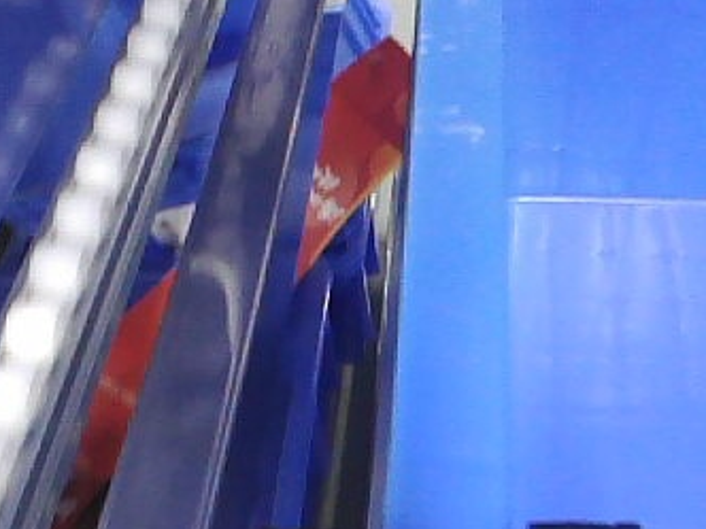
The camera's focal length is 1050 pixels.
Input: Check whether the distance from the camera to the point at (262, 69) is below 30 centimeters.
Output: No
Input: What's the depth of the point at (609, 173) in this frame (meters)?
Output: 0.33
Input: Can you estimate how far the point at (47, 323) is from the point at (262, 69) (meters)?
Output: 0.17
